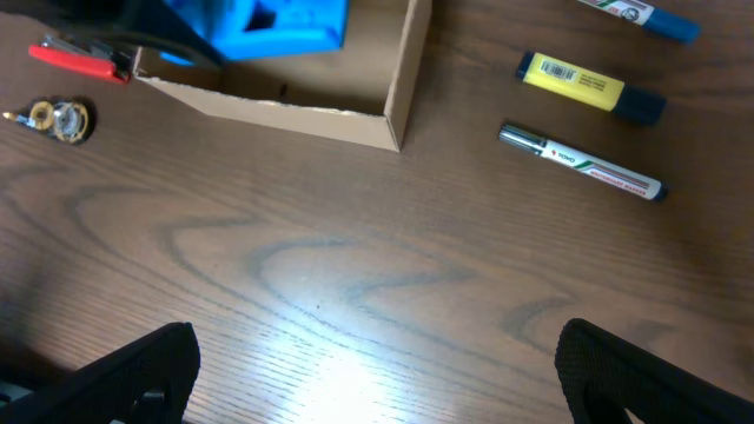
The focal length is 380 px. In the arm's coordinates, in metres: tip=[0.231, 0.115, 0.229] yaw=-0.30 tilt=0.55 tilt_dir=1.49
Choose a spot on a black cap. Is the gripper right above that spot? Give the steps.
Black cap: at (640, 106)
Spot straight below the gripper: (411, 278)
Error right in the image ≈ 0.183 m
Error up in the image ≈ 0.139 m
Image right, in the arm's axes = (cos(yaw), sin(yaw)) = (cos(-0.30), sin(-0.30)) = (0.955, -0.296)
Image up, in the arm's axes = (-sin(yaw), cos(yaw)) = (0.296, 0.955)
Move = error right × image right + error up × image up = 0.183 × (0.955, -0.296) + 0.139 × (0.296, 0.955) = (0.216, 0.079) m
Target = tip + move = (0.231, 0.115) + (0.216, 0.079) = (0.447, 0.194) m
Length of the move = √(0.216² + 0.079²) = 0.230 m
Lined up (within 0.02 m)? 0.230 ≥ 0.02, so no
